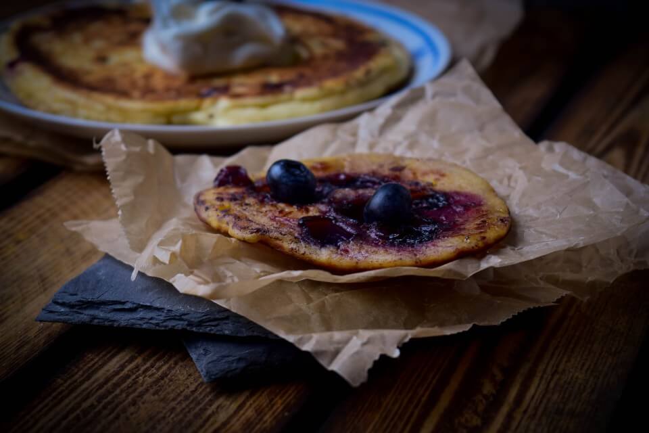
**Question:** need width of the blueberry at <389, 205>
Answer in inches. Leave out the unit.
**Answer:** 0.6

**Question:** Okay, and how long is the large pancake at <343, 205>, in inches? Leave out the unit.
**Answer:** 4.0

